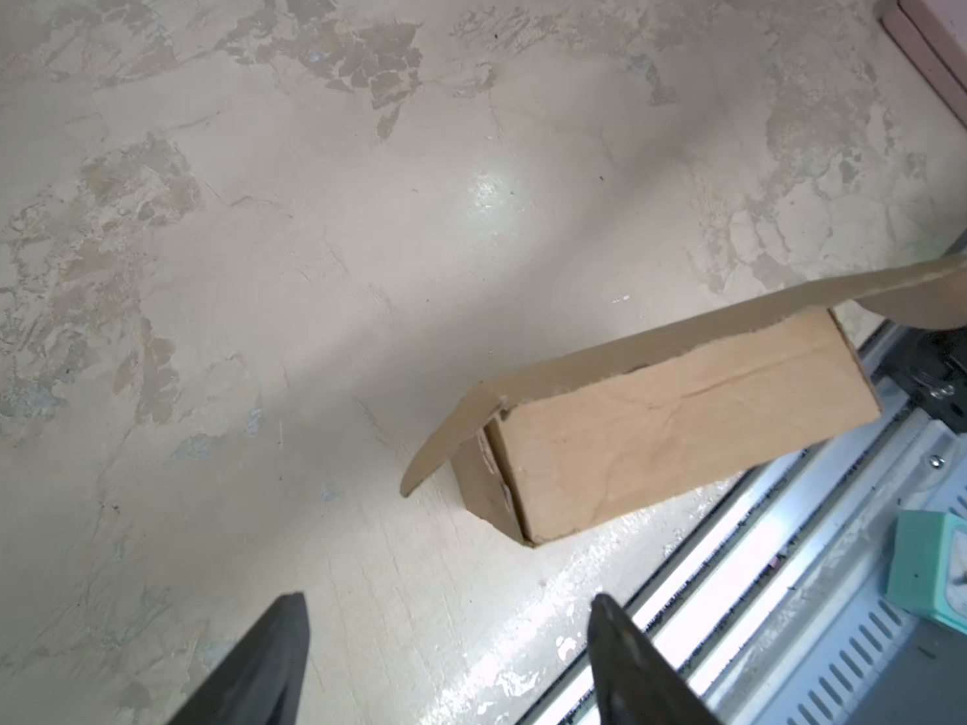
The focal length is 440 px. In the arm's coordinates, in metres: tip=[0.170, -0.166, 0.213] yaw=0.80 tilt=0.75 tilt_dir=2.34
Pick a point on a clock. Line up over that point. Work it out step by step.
Clock: at (959, 579)
Where the gripper would land: (428, 545)
Gap right in the picture ≈ 0.333 m
Gap up in the picture ≈ -0.020 m
Picture right, in the arm's axes = (cos(yaw), sin(yaw)) = (cos(0.80), sin(0.80)) = (0.697, 0.717)
Picture up, in the arm's axes = (-sin(yaw), cos(yaw)) = (-0.717, 0.697)
Move = gap right × picture right + gap up × picture up = 0.333 × (0.697, 0.717) + (-0.020) × (-0.717, 0.697) = (0.246, 0.225) m
Goal = tip + move = (0.170, -0.166) + (0.246, 0.225) = (0.416, 0.059) m
Distance to move = √(0.246² + 0.225²) = 0.333 m
Lined up before the move (within 0.02 m)? 0.333 ≥ 0.02, so no
